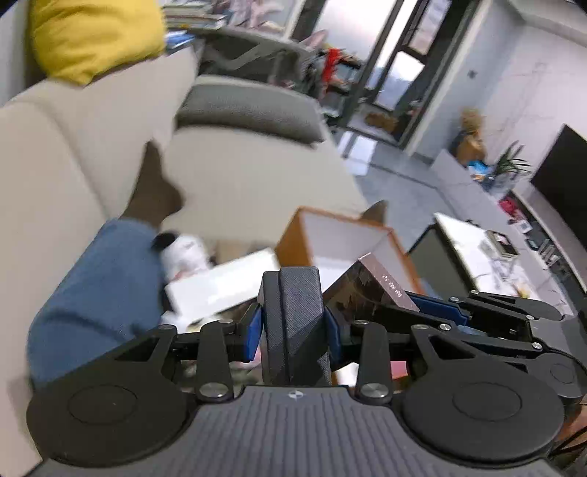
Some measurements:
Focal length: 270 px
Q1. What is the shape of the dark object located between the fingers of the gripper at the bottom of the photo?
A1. It is a rectangular block shape.

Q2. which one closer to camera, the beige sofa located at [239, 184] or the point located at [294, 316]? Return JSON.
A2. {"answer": "point located at [294, 316]"}

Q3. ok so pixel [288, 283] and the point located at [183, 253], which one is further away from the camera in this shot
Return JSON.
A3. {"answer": "point located at [183, 253]"}

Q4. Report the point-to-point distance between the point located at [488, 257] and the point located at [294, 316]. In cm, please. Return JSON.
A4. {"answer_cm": 118.2}

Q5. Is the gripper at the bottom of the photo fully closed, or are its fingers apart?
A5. The gripper is partly open, with its fingers apart on either side of a dark object.

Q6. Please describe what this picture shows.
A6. The picture shows a black robotic gripper in a living room, in front of a light-coloured sofa with cushions and assorted items on it, with another robotic arm visible on the right.

